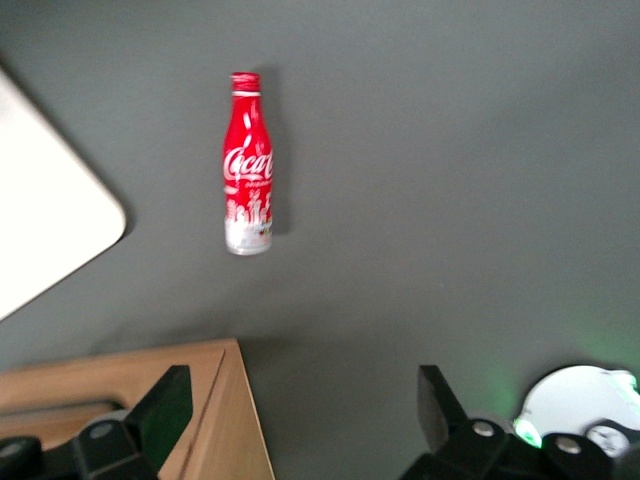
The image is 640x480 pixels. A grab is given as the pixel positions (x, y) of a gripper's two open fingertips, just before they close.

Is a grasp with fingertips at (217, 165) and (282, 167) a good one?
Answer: Yes

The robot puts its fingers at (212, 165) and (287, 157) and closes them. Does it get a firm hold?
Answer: Yes

